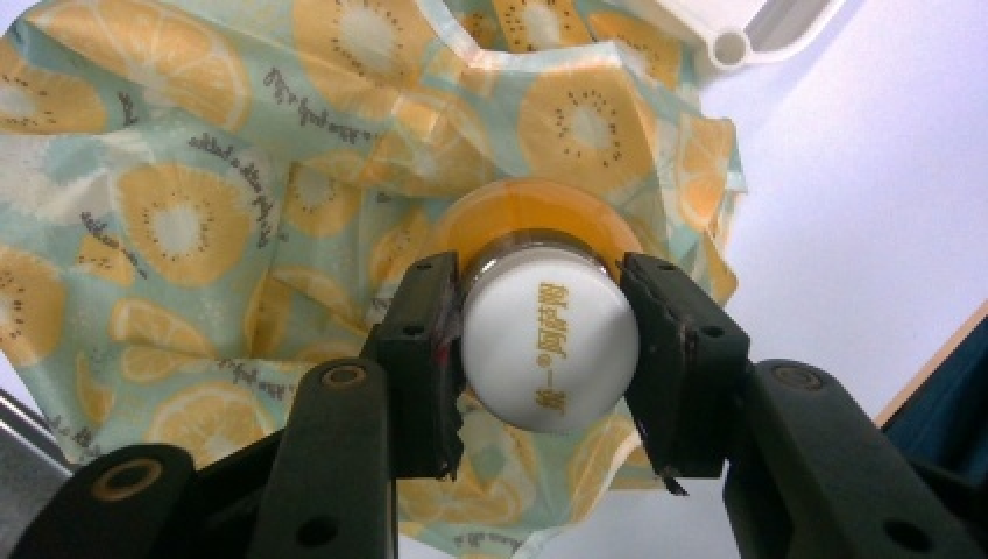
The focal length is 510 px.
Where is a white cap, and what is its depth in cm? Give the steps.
Location: (551, 327)
Opposite edges: (462, 340), (637, 340)
Apparent size = 637 - 462 = 175 px
Actual size ≈ 3.1 cm
Distance from the camera = focal length · actual size / apparent size = 510 · 3.1 / 175 = 9.0 cm
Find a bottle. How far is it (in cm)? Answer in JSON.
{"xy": [539, 238], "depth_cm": 10.3}
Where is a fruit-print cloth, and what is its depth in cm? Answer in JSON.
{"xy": [248, 140], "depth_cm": 17.3}
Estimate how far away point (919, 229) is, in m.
0.244
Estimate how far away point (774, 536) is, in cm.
6.3
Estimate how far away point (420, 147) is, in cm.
17.4
